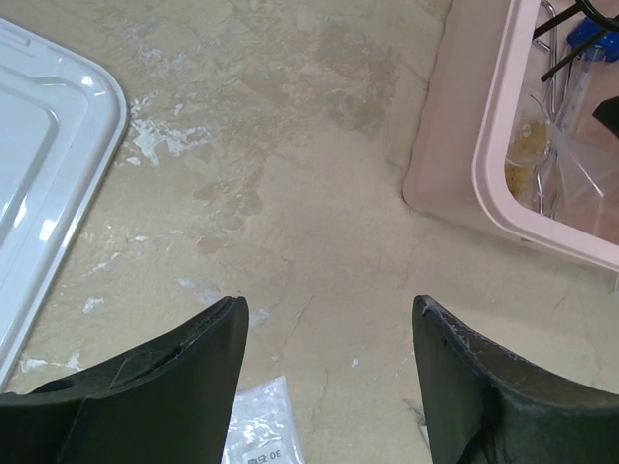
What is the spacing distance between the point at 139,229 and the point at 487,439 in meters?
0.275

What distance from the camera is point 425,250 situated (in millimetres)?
354

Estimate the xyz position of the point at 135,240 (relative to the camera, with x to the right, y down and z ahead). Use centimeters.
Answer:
(-11.6, 0.6, 30.0)

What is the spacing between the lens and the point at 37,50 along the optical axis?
27.5cm

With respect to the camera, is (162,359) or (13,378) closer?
(162,359)

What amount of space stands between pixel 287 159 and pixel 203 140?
6.1cm

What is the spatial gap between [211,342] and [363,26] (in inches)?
12.28

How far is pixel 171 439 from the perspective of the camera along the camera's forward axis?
87 mm

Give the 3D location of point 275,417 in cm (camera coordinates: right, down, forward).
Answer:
(-2.5, 13.8, 31.8)

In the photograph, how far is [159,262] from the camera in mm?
303

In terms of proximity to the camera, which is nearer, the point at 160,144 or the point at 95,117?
the point at 95,117

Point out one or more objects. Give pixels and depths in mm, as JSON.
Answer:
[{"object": "small white packet", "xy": [262, 428], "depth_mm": 316}]

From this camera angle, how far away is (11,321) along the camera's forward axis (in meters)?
0.271

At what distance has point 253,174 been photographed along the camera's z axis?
0.320 m

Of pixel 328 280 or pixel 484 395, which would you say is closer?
pixel 484 395

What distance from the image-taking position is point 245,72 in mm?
320

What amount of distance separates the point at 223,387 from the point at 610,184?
0.378m

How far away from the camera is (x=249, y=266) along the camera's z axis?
12.52 inches
